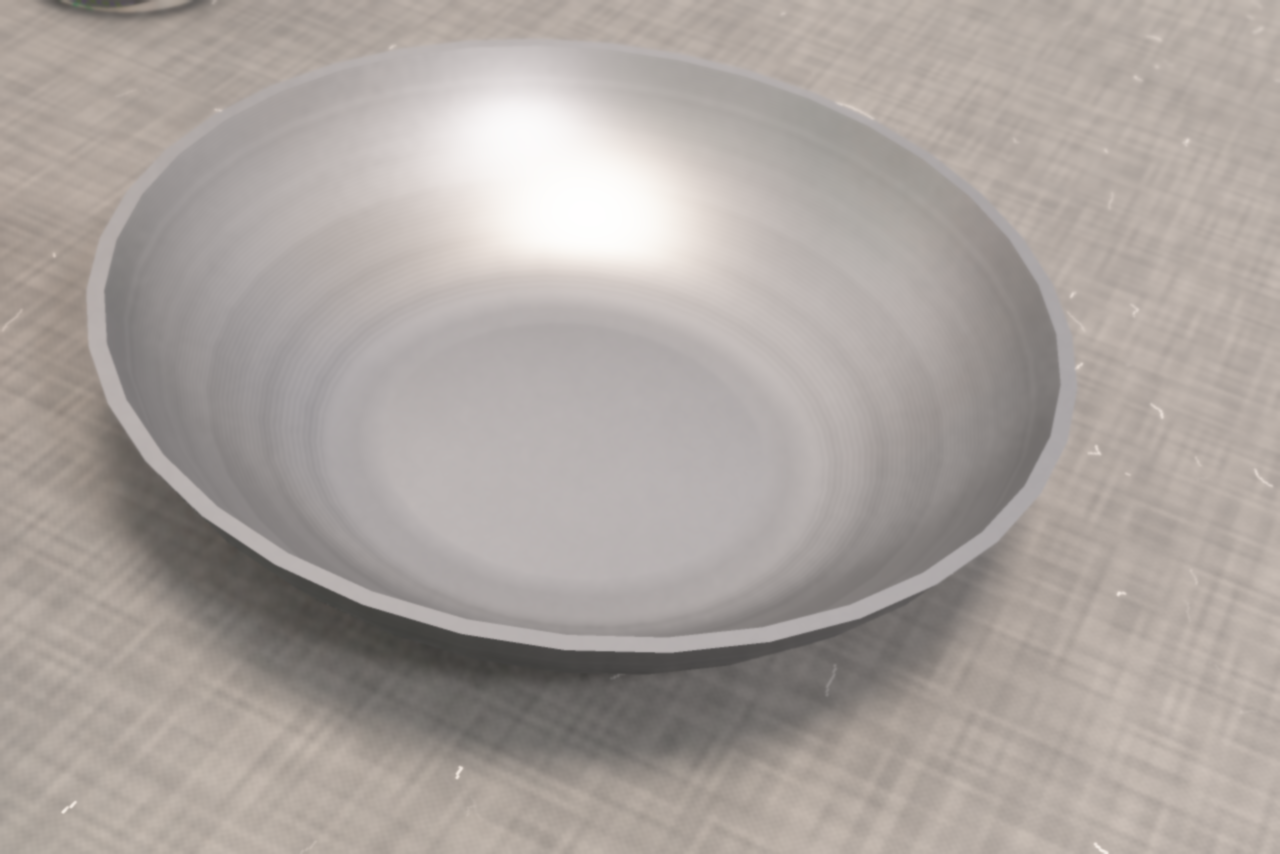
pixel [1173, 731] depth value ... 13 inches.
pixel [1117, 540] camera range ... 15 inches.
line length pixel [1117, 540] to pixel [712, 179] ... 5 inches.
